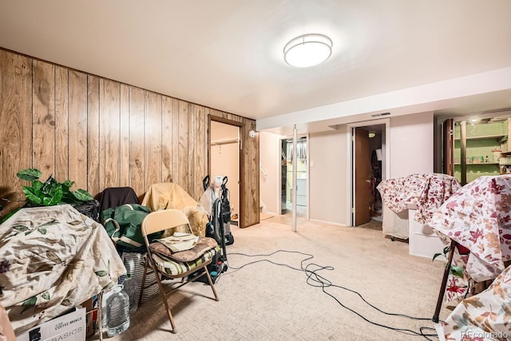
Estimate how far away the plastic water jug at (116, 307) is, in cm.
156.2
